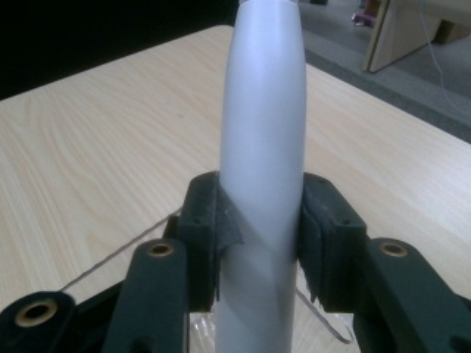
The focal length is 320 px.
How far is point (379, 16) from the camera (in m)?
1.327
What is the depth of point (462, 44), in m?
1.667
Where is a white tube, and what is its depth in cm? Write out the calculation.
Position in the image: (264, 124)
Edges: (220, 175), (302, 178)
Size in pixels = sqrt((302 - 220)**2 + (178 - 175)**2) = 82 px
Actual size ~ 2.3 cm
Distance = focal length * actual size / size in pixels = 320 * 2.3 / 82 = 9.0 cm
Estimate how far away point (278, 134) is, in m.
0.083
